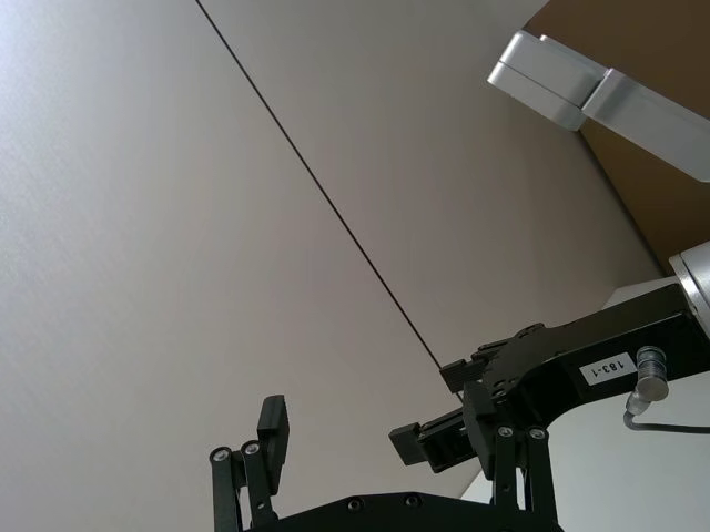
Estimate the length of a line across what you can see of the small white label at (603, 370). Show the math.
Actual size ~ 1.9 cm
Edge pixels: (585, 376), (631, 361)
Size in the image = sqrt((631 - 585)**2 + (376 - 361)**2) = 48 px
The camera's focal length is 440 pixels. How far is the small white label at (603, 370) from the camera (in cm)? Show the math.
Depth = focal length * actual size / size in the image = 440 * 1.9 / 48 = 17.4 cm
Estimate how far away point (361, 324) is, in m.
0.542
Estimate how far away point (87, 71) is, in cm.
47.5
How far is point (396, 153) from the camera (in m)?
0.636
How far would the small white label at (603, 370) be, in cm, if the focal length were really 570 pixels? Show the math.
Depth = focal length * actual size / size in the image = 570 * 1.9 / 48 = 22.6 cm
